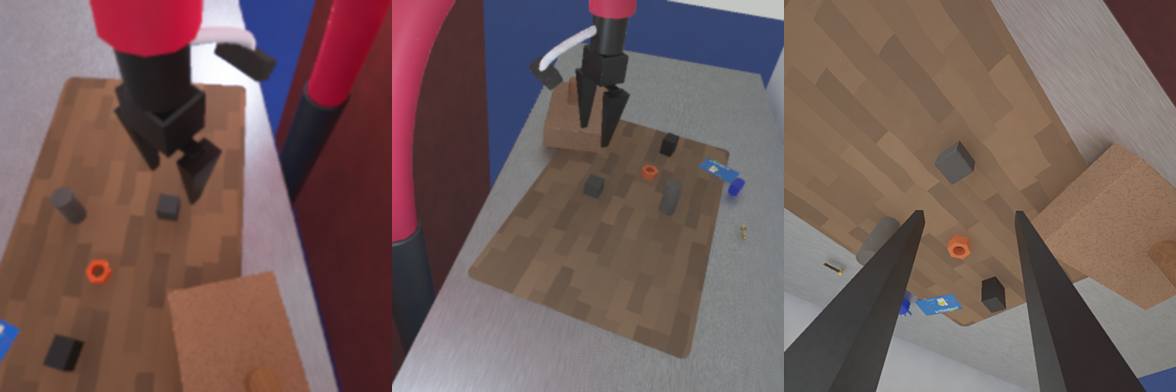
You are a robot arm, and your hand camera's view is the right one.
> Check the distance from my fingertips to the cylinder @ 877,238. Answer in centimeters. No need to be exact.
18 centimeters.
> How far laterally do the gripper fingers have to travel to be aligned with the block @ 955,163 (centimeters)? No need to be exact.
Left: 2 centimeters.
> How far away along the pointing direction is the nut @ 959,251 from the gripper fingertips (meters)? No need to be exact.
0.12 meters.
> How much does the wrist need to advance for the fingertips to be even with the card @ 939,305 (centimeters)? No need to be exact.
12 centimeters.
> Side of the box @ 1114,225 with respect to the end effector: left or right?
Right.
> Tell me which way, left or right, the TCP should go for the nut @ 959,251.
Left.
